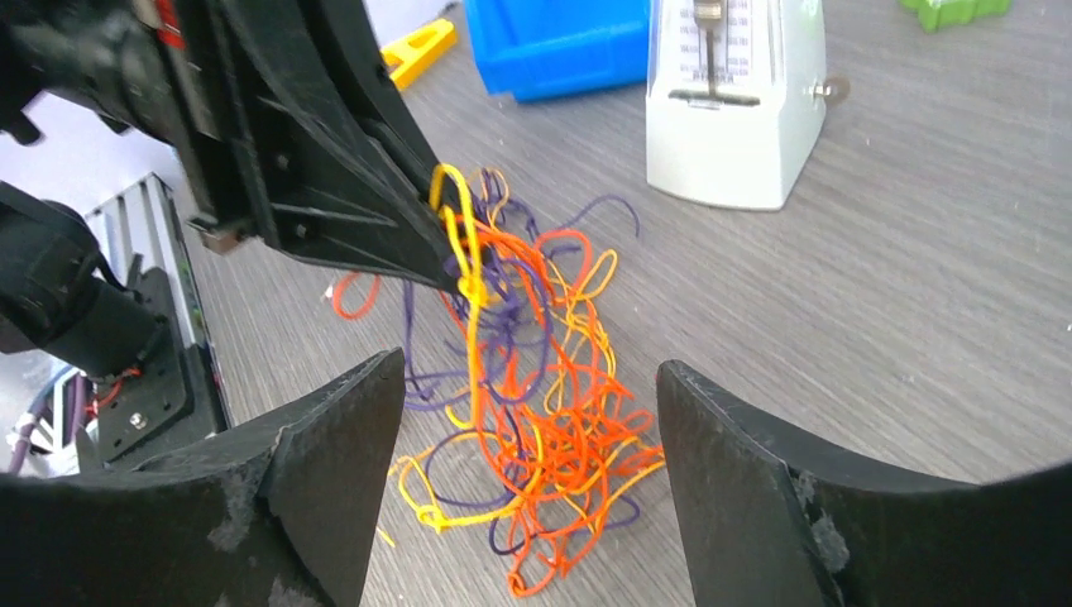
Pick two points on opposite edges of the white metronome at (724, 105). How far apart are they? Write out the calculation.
Real size ~ 11.7 cm
Edges: (646, 105), (826, 105)
Size in pixels = 826 - 646 = 180 px
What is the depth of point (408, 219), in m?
0.190
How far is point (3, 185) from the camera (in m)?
0.348
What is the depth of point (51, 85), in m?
0.211
